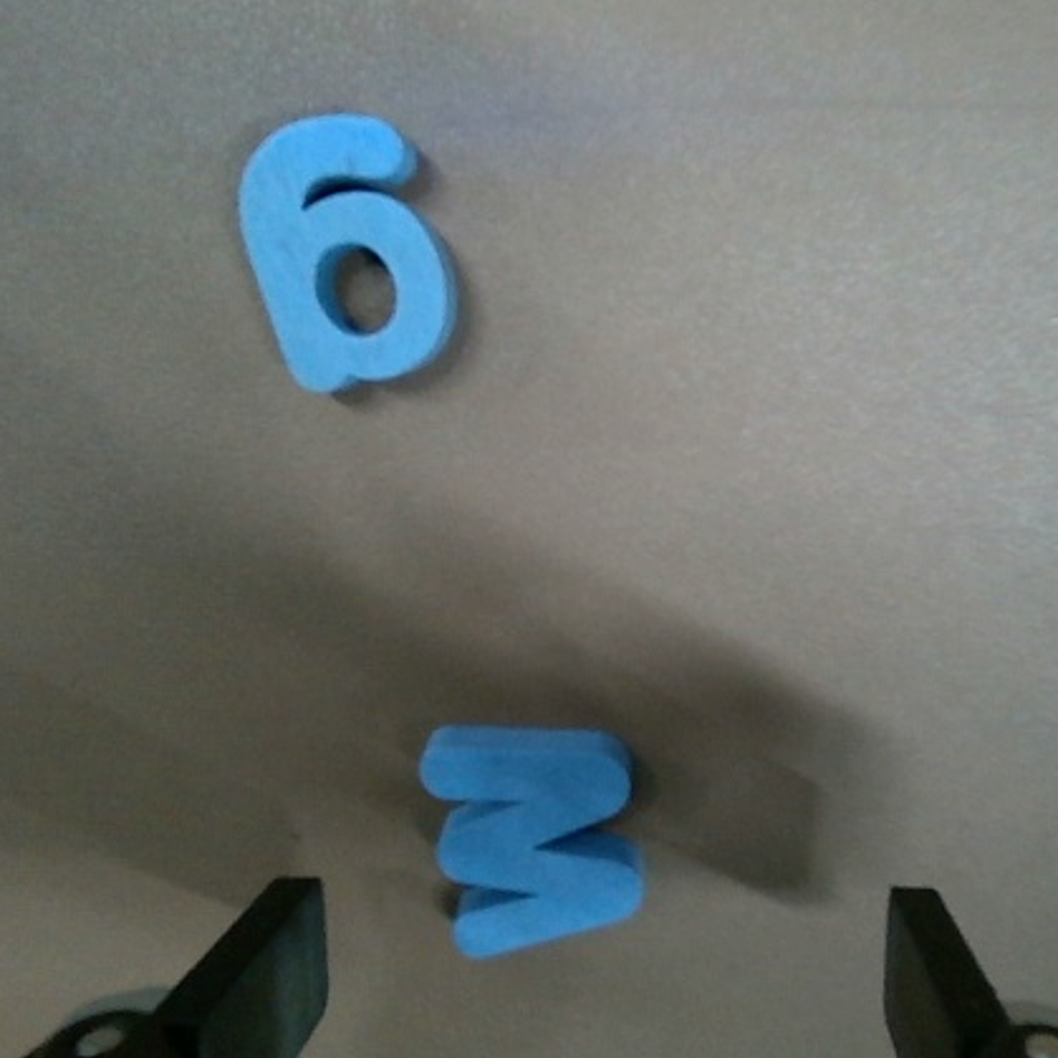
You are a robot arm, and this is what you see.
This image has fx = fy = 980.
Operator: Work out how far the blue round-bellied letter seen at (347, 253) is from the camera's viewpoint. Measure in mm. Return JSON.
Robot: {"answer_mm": 129}
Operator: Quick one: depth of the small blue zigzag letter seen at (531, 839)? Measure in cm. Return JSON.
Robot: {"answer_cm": 15.1}
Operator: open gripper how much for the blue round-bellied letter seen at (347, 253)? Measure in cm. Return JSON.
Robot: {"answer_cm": 2.3}
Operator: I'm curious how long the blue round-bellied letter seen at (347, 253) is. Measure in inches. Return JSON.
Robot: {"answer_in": 1.3}
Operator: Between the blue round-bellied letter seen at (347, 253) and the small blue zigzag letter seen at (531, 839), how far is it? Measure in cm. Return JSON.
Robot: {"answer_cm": 8.9}
